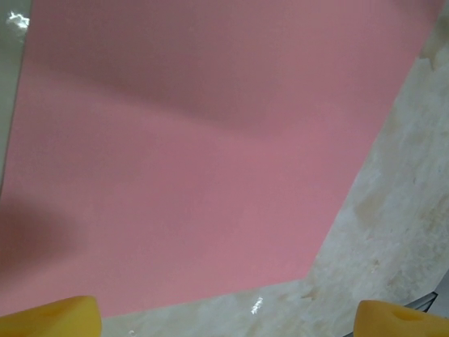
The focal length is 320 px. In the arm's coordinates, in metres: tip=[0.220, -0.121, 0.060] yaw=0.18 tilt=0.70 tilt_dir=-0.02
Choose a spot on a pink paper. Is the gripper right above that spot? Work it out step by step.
Pink paper: at (192, 139)
Where the gripper would land: (148, 230)
Error right in the picture ≈ 0.022 m
Error up in the picture ≈ 0.033 m
Picture right, in the arm's axes = (cos(yaw), sin(yaw)) = (cos(0.18), sin(0.18)) = (0.984, 0.179)
Picture up, in the arm's axes = (-sin(yaw), cos(yaw)) = (-0.179, 0.984)
Move = error right * picture right + error up * picture up = 0.022 * (0.984, 0.179) + 0.033 * (-0.179, 0.984) = (0.016, 0.036) m
New position = tip + move = (0.220, -0.121) + (0.016, 0.036) = (0.236, -0.085) m
Length of the move = sqrt(0.016^2 + 0.036^2) = 0.039 m
Lined up (within 0.02 m)? 0.039 >= 0.02, so no
